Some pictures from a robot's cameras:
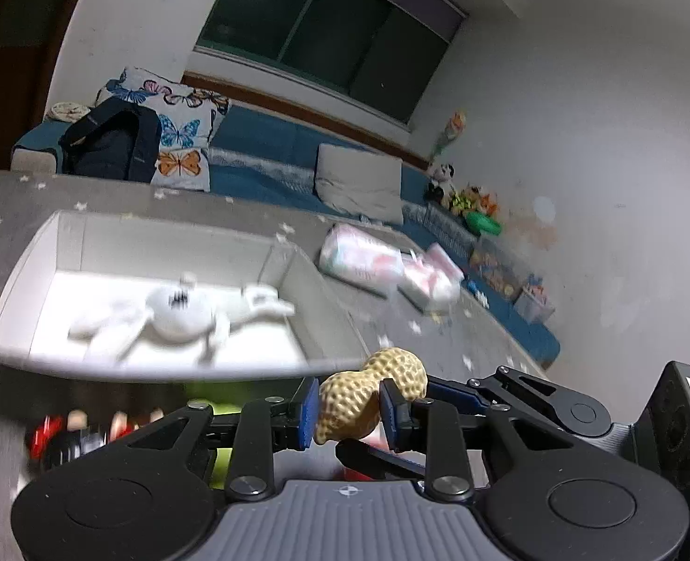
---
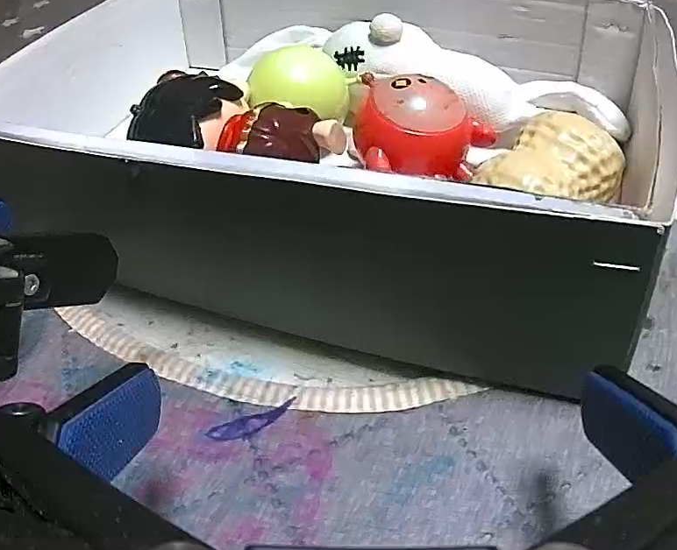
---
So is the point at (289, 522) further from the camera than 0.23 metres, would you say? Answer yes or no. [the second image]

no

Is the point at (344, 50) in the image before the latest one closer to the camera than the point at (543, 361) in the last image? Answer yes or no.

no

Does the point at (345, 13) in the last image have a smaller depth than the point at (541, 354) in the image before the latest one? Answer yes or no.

yes

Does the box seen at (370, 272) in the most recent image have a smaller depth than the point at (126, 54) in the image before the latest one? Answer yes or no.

yes

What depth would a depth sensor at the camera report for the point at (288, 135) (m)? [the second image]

0.24 metres

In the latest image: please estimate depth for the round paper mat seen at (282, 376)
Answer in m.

0.22 metres

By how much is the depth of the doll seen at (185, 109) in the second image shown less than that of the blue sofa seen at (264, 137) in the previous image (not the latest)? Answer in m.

1.57 metres

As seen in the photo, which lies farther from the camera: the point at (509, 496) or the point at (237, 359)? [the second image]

the point at (237, 359)

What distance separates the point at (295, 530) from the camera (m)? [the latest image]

0.18 metres

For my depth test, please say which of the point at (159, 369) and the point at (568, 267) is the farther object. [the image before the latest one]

the point at (568, 267)

